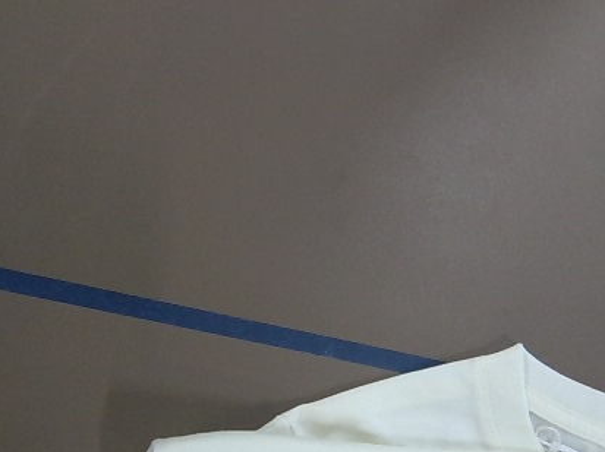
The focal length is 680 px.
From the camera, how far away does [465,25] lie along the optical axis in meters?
0.403

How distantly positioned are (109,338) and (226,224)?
7.8 cm

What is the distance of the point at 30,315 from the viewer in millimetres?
302

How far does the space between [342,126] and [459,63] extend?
0.083 meters

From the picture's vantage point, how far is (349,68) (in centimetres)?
37.7

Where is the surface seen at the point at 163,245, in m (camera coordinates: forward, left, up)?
(0.325, 0.067, -0.009)

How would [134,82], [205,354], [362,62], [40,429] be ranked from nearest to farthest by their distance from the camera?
[40,429] → [205,354] → [134,82] → [362,62]

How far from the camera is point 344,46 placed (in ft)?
1.249

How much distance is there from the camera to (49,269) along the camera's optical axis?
0.309 m

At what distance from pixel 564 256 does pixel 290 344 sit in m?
0.161

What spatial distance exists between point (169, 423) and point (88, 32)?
19.9 cm

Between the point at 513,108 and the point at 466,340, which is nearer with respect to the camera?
the point at 466,340

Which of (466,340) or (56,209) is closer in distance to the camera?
(56,209)

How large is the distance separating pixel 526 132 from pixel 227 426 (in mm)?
232

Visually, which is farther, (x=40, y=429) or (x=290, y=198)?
(x=290, y=198)

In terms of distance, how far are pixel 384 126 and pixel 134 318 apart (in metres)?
0.167

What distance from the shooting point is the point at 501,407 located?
0.338m

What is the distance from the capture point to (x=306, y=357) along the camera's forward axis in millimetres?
326

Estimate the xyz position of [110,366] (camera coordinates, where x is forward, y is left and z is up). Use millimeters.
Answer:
(303, 87, -64)

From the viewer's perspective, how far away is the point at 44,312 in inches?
11.95

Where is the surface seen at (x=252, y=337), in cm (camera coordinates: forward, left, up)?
(32.1, 2.4, -5.3)

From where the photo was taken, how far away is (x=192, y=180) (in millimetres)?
338

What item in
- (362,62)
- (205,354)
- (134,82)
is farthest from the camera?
(362,62)
